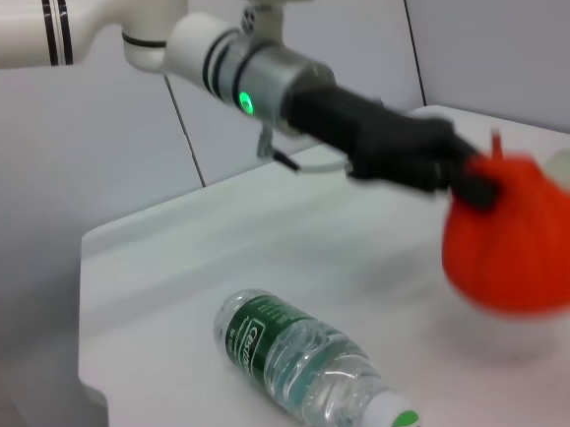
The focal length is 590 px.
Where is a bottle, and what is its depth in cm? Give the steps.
Pixel: (306, 364)
Opposite edges: (284, 408), (347, 337)
Apparent size = √((347 - 284)² + (408 - 337)²) = 95 px
Real size ≈ 6.1 cm
Depth = focal length · real size / apparent size = 590 · 6.1 / 95 = 37.9 cm
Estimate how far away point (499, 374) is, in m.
0.39
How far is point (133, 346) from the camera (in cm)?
55.5
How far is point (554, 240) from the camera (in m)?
0.34
